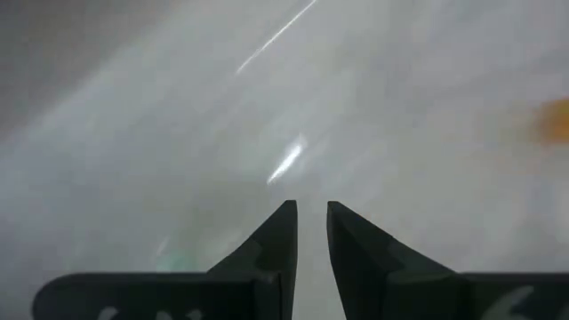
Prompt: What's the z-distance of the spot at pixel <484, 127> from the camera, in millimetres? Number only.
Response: 232

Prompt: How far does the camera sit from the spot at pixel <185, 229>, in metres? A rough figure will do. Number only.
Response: 0.18

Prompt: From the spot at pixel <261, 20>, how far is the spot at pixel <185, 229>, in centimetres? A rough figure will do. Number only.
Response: 14

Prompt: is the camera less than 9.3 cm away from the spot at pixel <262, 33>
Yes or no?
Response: No.

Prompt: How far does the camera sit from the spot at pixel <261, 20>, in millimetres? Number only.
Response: 188

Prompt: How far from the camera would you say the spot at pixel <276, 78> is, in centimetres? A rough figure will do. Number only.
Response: 19

